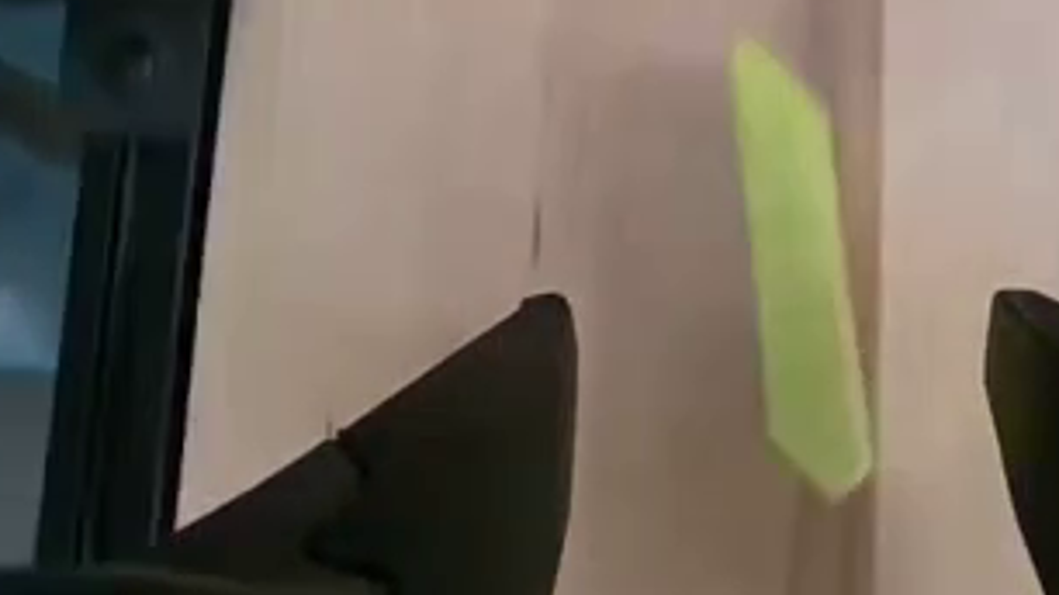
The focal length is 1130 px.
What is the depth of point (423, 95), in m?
0.153
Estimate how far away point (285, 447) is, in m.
0.149
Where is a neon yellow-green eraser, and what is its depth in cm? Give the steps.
Pixel: (797, 271)
Edges: (777, 56), (827, 499)
Span in pixels = √((827 - 777)² + (499 - 56)²) = 446 px
Actual span ≈ 5.4 cm
Depth = focal length × actual span / span in pixels = 1130 × 5.4 / 446 = 13.7 cm
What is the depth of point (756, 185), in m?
0.139
